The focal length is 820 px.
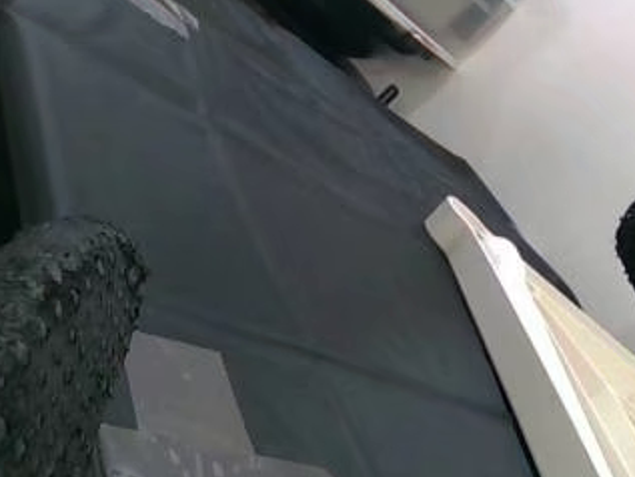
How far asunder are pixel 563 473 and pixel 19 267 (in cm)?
50.3

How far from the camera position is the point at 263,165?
560mm

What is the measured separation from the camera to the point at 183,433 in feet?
0.983

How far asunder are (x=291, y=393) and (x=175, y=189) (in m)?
0.131

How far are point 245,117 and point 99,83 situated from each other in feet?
0.534

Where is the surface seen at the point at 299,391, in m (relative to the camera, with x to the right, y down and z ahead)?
(-0.009, 0.070, 0.381)

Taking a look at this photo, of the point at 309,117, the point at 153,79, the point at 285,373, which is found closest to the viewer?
the point at 285,373

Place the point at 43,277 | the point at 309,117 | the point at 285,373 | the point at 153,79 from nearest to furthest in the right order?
the point at 43,277 → the point at 285,373 → the point at 153,79 → the point at 309,117

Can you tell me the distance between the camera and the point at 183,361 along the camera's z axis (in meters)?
0.332

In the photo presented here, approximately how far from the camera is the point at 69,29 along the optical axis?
1.580 feet

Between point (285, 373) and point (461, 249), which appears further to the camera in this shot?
point (461, 249)

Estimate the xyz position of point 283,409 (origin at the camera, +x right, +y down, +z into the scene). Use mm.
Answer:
(-15, 74, 360)

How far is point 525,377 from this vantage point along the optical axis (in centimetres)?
59.8

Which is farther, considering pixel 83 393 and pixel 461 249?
pixel 461 249

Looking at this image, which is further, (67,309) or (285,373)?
(285,373)

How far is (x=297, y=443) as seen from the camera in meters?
0.349

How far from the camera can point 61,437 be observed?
7.8cm

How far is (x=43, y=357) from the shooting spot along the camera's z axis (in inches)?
2.93

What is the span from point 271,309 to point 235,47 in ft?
1.209

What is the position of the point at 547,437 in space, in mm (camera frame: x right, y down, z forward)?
(153, 133, 549)

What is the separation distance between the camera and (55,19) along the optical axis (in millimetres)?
478

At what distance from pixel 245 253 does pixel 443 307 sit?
0.241 meters

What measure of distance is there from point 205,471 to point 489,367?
36.6 cm
